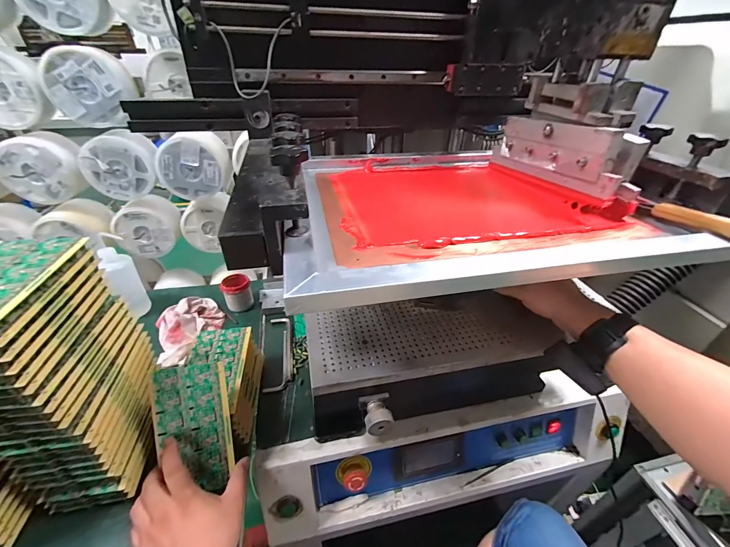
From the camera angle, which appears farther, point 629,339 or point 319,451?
point 319,451

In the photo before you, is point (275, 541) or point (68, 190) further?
point (68, 190)

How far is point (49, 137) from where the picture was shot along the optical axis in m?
0.864

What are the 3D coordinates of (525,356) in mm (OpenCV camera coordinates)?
(216, 111, 424)

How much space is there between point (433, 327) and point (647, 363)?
0.791ft

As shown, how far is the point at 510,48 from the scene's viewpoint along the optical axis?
0.569 meters

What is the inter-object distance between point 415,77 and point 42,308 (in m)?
0.653

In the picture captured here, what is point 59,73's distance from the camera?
2.522ft

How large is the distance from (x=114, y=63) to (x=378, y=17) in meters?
0.723

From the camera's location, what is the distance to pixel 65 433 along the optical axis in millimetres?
346

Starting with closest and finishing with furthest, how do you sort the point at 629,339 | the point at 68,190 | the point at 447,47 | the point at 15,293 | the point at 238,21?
the point at 15,293 < the point at 629,339 < the point at 238,21 < the point at 447,47 < the point at 68,190

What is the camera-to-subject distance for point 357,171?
574 millimetres

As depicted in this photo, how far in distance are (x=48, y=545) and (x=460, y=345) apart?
587mm

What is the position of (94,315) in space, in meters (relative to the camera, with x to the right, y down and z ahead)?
(-0.350, 0.055, 0.408)

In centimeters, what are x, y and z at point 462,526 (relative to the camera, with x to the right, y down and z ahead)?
(31.8, 82.9, 103.2)

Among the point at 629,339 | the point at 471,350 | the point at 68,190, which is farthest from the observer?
the point at 68,190

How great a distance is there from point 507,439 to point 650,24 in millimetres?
653

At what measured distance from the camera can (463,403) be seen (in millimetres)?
623

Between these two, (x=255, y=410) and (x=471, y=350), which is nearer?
(x=471, y=350)

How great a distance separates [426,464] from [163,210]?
109.1 centimetres

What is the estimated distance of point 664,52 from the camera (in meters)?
0.761

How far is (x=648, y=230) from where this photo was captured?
1.286 ft

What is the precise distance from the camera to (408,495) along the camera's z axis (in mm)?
583
